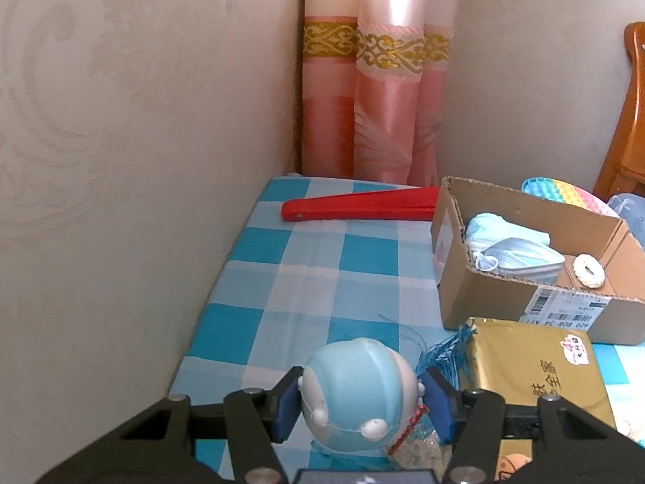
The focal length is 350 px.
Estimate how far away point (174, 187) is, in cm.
20.6
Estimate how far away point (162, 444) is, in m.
0.06
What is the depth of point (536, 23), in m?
0.71
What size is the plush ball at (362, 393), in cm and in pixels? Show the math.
Actual span ≈ 4.3 cm
Edges: (302, 404), (420, 384)
Span in pixels = √((420 - 302)² + (404 - 384)²) = 120 px
